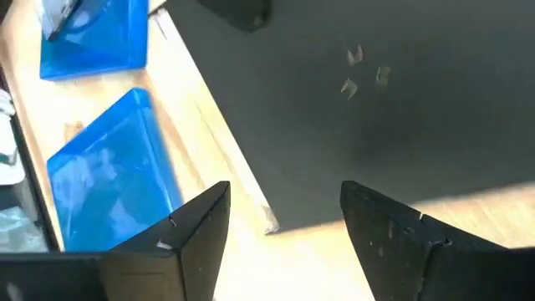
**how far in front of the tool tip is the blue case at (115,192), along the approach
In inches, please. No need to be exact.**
4

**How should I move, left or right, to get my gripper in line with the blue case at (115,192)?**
left

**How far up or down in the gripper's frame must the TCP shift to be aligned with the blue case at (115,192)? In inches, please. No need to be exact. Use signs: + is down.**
2

